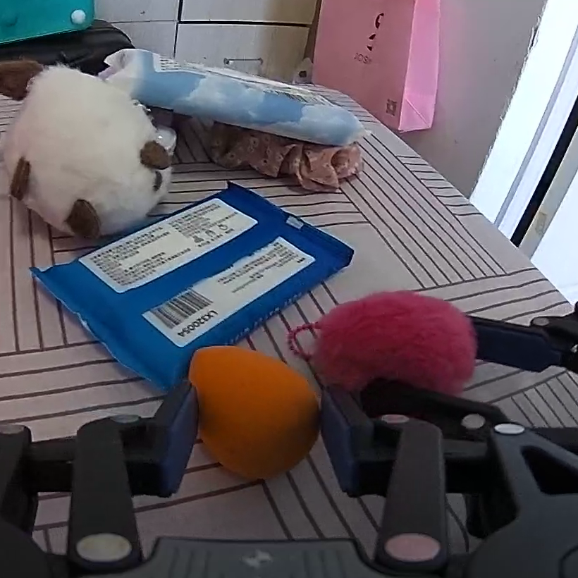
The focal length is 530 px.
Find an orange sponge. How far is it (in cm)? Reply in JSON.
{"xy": [256, 422], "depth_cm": 14.2}
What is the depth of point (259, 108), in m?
0.270
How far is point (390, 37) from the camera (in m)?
0.855
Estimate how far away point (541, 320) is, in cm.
19.9
